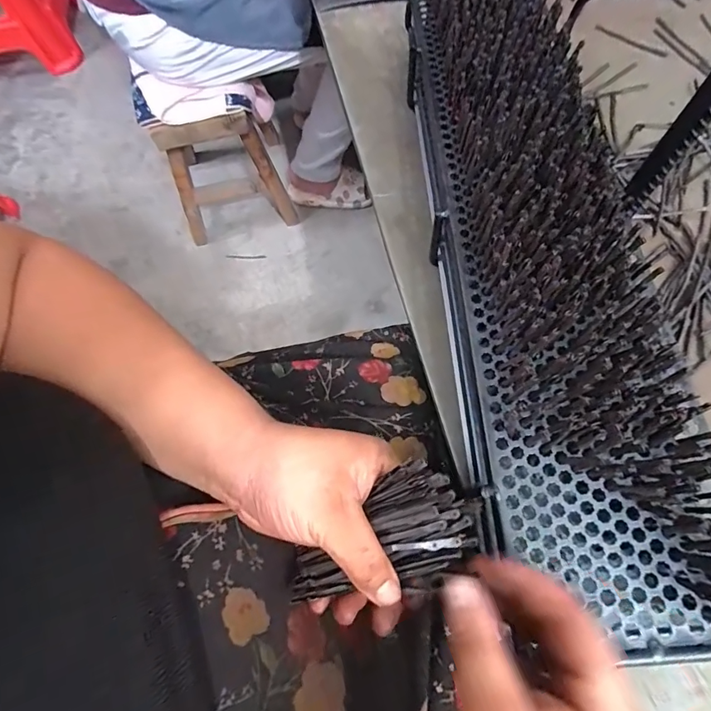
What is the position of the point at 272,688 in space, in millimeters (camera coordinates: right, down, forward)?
(-43, 176, 238)

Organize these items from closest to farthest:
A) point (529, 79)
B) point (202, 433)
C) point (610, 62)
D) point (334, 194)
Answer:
point (202, 433) < point (529, 79) < point (610, 62) < point (334, 194)

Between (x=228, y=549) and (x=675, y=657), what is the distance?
25.4 cm

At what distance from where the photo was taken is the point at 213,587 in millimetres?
252

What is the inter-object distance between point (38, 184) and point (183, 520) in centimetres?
120.7

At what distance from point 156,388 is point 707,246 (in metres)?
0.510

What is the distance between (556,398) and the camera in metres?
0.284

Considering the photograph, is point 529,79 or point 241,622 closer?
point 241,622

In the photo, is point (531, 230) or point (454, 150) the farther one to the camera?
point (454, 150)

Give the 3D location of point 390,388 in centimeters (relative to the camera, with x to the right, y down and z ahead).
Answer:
(3.6, 3.1, 41.9)

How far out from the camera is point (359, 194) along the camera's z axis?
41.33 inches

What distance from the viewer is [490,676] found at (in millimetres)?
175

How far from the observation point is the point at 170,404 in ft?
0.840

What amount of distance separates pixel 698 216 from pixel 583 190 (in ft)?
0.755

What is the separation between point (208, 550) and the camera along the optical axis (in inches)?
10.35

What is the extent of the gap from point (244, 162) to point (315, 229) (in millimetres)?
283

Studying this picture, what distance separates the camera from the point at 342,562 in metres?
0.216

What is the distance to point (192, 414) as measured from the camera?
0.253m

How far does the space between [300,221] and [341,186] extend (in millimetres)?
135

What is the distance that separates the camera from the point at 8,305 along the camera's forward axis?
253 millimetres

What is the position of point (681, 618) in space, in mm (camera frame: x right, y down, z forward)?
(182, 146, 236)

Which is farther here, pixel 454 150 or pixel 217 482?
pixel 454 150

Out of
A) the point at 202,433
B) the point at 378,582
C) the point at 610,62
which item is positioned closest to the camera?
the point at 378,582
